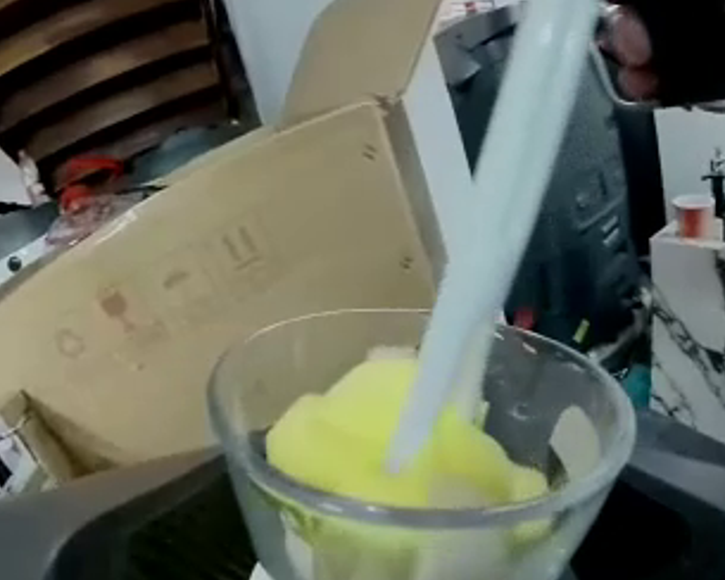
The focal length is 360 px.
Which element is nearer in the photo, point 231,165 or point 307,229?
point 231,165

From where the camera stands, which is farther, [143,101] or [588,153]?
[143,101]

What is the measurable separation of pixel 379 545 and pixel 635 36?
0.141 meters

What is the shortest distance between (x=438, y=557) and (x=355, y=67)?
0.479 metres

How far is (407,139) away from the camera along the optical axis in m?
0.597

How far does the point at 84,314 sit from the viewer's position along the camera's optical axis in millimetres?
277

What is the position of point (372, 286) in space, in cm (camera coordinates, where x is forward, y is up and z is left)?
(36.7, 0.4, -1.0)

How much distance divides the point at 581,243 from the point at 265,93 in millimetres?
1633

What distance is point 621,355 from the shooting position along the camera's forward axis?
0.858 meters

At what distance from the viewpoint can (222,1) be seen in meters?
1.618

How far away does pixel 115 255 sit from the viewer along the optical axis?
0.270 metres

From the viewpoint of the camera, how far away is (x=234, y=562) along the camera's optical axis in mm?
93

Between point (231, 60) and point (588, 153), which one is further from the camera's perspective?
point (231, 60)

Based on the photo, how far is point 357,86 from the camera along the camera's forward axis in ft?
1.266

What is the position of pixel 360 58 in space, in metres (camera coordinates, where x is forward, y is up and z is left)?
(0.401, 0.290, 0.008)

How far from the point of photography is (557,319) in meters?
0.838

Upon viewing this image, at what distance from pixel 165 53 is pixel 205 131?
2.448 ft
